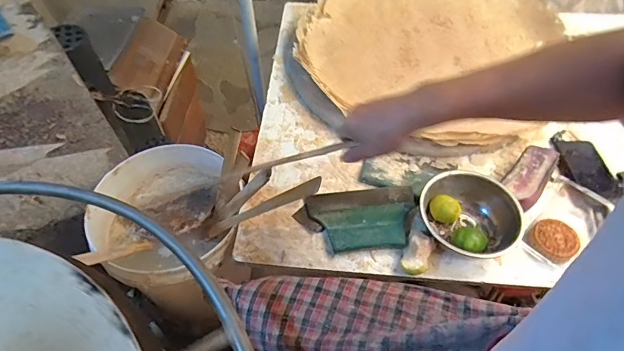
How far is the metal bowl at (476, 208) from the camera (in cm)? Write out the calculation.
Edge pixels: (420, 214), (523, 214)
Actual size ≈ 17.9 cm
Size in pixels = 523 - 420 = 103 px
Focal length ≈ 400 px
Distance from the camera = focal length × actual size / size in pixels = 400 × 17.9 / 103 = 69.5 cm
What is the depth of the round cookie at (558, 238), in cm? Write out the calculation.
Edge pixels: (531, 238), (579, 238)
Actual size ≈ 8.0 cm
Size in pixels = 579 - 531 = 48 px
Distance from the camera = focal length × actual size / size in pixels = 400 × 8.0 / 48 = 66.7 cm
